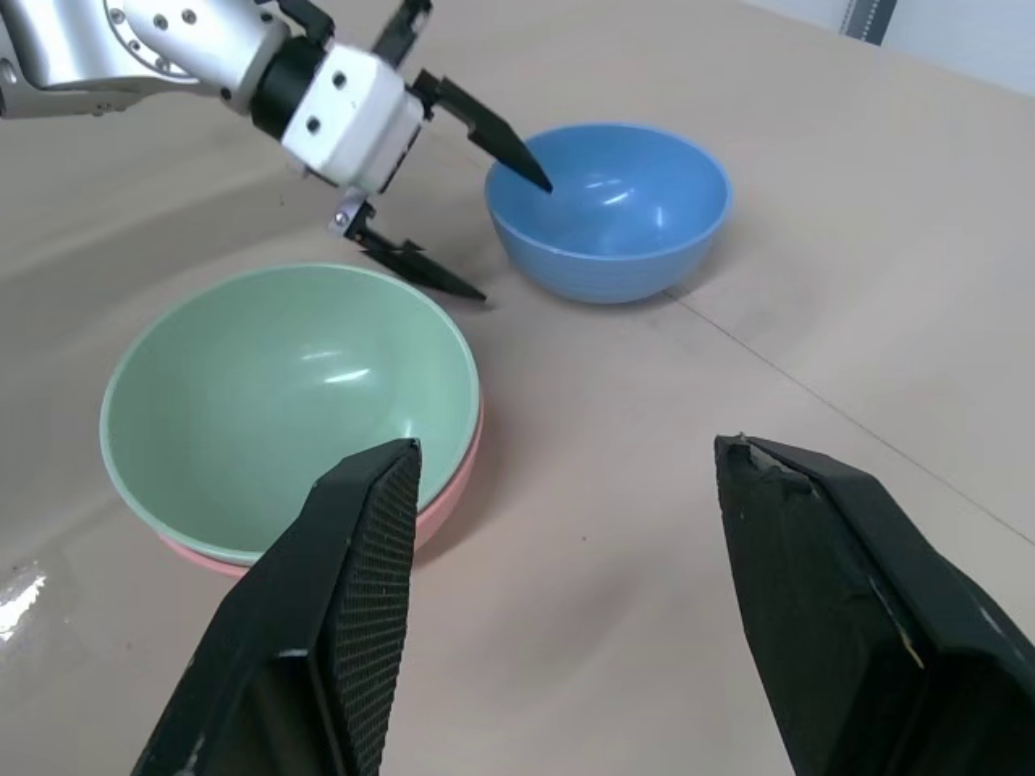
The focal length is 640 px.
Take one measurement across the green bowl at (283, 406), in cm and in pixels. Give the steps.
True span ≈ 13.0 cm
Opposite edges: (106, 465), (467, 347)
Span in the image = √((467 − 106)² + (465 − 347)²) = 380 px
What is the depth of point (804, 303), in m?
0.366
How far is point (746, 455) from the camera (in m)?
0.093
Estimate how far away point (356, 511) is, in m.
0.072
